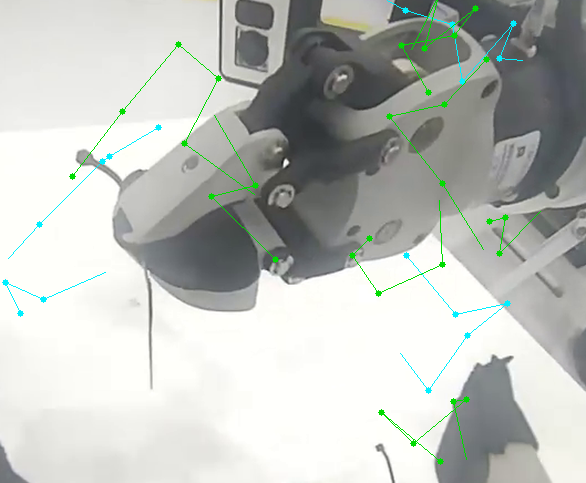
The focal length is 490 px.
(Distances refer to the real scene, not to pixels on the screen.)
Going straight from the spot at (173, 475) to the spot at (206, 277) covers 17 cm.
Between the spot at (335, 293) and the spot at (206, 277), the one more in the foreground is the spot at (206, 277).
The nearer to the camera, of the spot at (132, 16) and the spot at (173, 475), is the spot at (173, 475).
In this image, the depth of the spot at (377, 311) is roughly 52 cm.
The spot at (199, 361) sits 34 cm from the camera.
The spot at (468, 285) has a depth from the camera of 68 cm.
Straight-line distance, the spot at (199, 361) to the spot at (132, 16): 225 cm.
